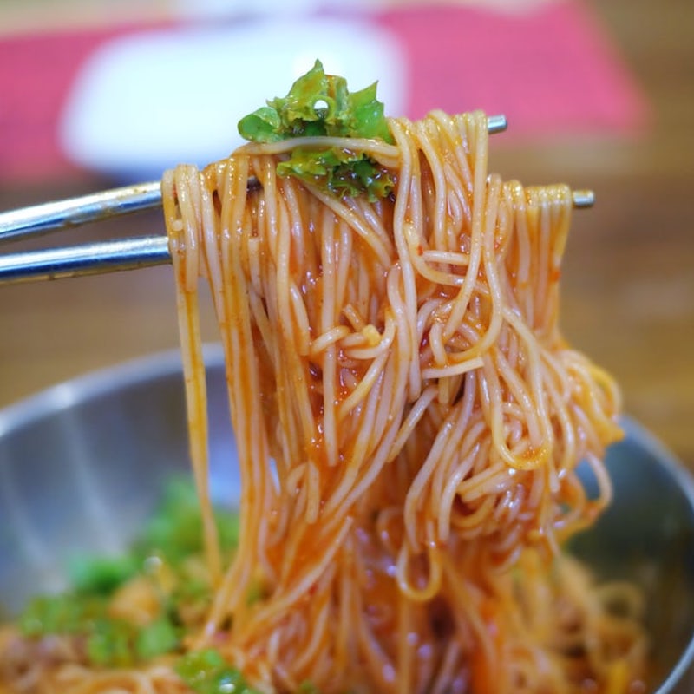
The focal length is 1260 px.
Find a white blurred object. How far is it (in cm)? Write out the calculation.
Location: (210, 87)
Edge pixels: (62, 126), (395, 40)
Apparent span = √((395 - 62)² + (126 - 40)²) = 344 px
Actual span ≈ 14.3 cm
Distance from the camera = focal length × actual span / apparent span = 1260 × 14.3 / 344 = 52.4 cm
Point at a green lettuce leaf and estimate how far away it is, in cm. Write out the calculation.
Location: (327, 120)
Edge pixels: (273, 99), (393, 182)
Apparent span = √((393 - 273)² + (182 - 99)²) = 146 px
Actual span ≈ 2.9 cm
Distance from the camera = focal length × actual span / apparent span = 1260 × 2.9 / 146 = 25.0 cm
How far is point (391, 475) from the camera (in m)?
0.28
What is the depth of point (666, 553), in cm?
30.3
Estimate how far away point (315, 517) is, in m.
0.27
